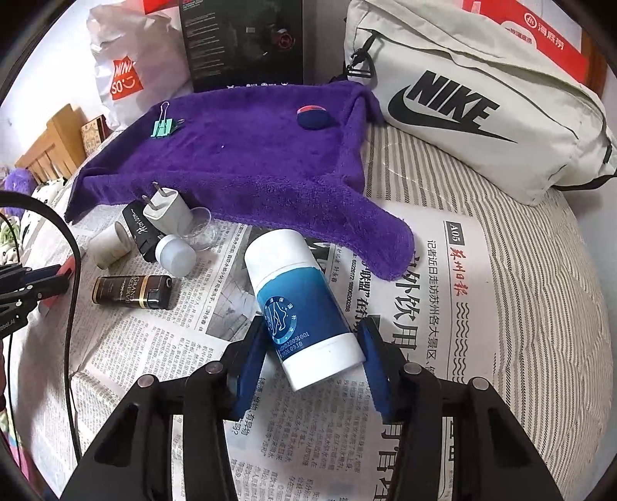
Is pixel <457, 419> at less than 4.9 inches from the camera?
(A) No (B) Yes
(B) Yes

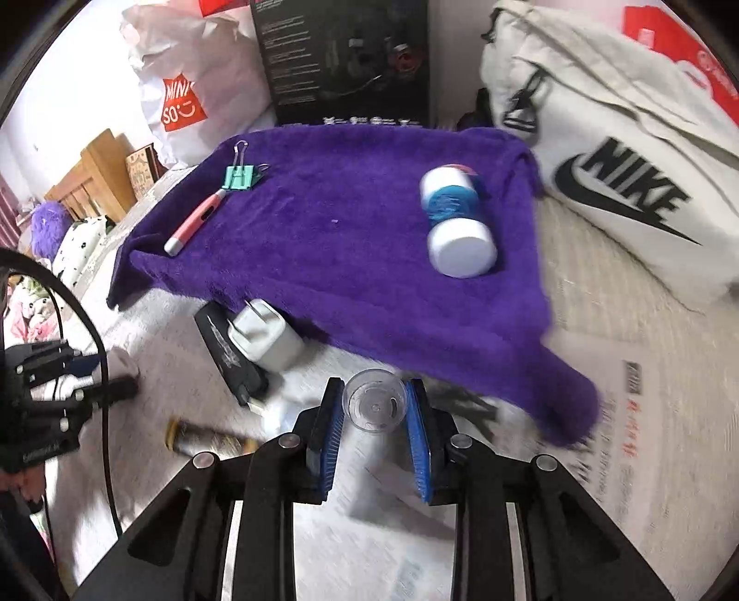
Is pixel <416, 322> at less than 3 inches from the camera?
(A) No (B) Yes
(A) No

